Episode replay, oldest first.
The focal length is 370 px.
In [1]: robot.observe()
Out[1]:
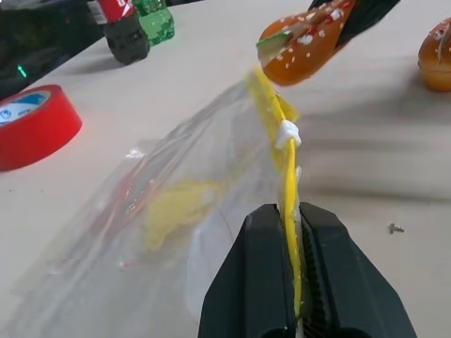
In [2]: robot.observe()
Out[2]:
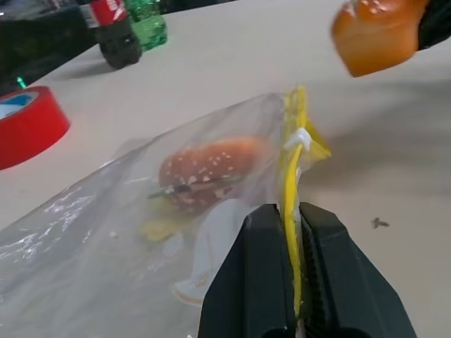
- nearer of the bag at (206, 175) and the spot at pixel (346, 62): spot at pixel (346, 62)
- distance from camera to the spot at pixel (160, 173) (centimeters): 27.6
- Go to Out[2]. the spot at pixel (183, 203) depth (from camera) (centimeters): 24.0
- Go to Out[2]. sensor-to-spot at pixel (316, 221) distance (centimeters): 7.9
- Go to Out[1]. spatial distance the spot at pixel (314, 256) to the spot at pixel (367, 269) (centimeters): 1.0
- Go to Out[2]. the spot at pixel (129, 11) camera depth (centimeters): 57.9
